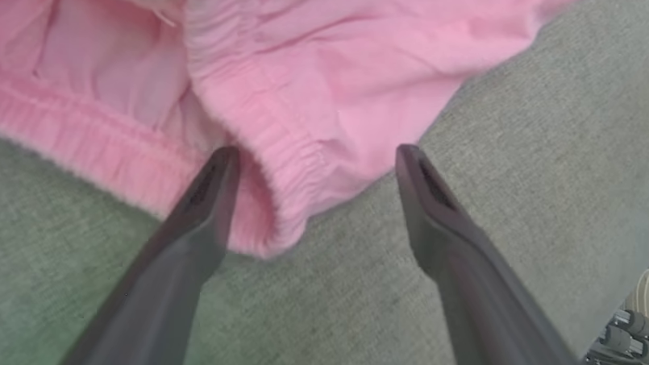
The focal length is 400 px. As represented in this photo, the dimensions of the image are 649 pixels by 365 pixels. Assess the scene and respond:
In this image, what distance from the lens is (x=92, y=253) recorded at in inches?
3.60

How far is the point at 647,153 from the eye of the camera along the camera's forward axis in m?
0.171

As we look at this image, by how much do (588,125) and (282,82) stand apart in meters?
0.129

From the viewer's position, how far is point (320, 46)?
0.110 m

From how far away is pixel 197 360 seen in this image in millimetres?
101

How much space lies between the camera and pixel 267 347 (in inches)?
4.17

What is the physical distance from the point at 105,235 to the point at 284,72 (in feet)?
0.199

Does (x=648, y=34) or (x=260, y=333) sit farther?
(x=648, y=34)

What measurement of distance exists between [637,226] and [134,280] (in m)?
0.186

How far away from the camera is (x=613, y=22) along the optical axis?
0.171 meters

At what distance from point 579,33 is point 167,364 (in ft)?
0.616

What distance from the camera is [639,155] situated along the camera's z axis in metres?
0.169

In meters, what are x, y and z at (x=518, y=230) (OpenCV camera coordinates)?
(0.066, 0.016, 0.140)

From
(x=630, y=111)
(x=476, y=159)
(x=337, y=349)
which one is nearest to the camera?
(x=337, y=349)

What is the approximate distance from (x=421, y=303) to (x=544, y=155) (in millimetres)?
74

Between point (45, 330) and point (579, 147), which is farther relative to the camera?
point (579, 147)

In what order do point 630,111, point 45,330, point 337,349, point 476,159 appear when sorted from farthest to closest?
1. point 630,111
2. point 476,159
3. point 337,349
4. point 45,330

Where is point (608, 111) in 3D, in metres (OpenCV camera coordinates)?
(0.118, -0.030, 0.164)

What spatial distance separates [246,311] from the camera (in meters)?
0.105

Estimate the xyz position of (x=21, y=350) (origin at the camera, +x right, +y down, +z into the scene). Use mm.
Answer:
(-67, 37, 86)

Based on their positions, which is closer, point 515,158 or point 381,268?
point 381,268

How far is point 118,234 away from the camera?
0.093 metres
